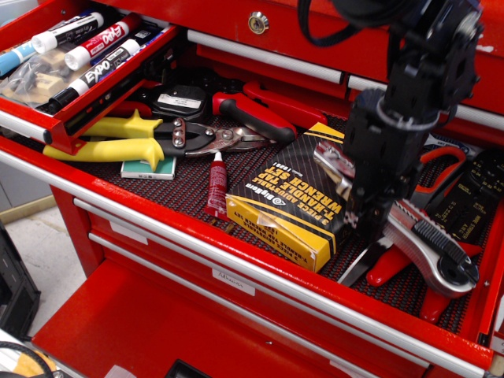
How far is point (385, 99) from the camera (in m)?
0.31
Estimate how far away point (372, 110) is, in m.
0.32
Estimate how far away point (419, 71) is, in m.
0.28
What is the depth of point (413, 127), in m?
0.30
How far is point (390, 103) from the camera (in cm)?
30.8
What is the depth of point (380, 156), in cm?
33.1
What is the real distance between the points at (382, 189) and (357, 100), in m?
0.06
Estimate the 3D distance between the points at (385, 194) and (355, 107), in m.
0.07
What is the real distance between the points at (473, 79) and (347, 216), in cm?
11.8
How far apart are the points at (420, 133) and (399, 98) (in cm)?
2.6
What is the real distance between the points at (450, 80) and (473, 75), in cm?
3.0
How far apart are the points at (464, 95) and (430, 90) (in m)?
0.03
